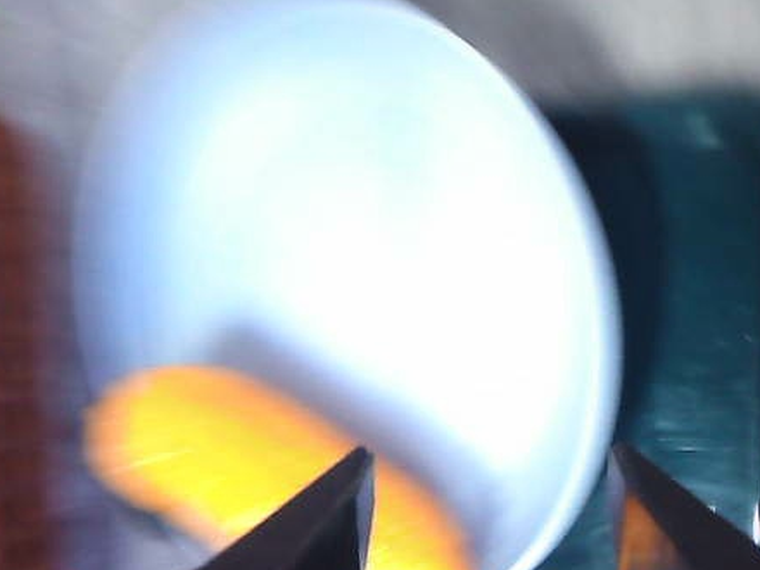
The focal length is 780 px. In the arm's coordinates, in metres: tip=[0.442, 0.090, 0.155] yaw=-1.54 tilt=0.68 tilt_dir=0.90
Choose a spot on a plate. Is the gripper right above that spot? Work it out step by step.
Plate: at (356, 218)
Where the gripper would land: (706, 405)
Gap right in the picture ≈ -0.120 m
Gap up in the picture ≈ 0.060 m
Picture right, in the arm's axes = (cos(yaw), sin(yaw)) = (cos(-1.54), sin(-1.54)) = (0.031, -1.000)
Picture up, in the arm's axes = (-sin(yaw), cos(yaw)) = (1.000, 0.031)
Move = gap right * picture right + gap up * picture up = -0.120 * (0.031, -1.000) + 0.060 * (1.000, 0.031) = (0.056, 0.122) m
Target = tip + move = (0.442, 0.090) + (0.056, 0.122) = (0.498, 0.212) m
Length of the move = sqrt(0.056^2 + 0.122^2) = 0.134 m
Lined up (within 0.02 m)? 0.134 >= 0.02, so no
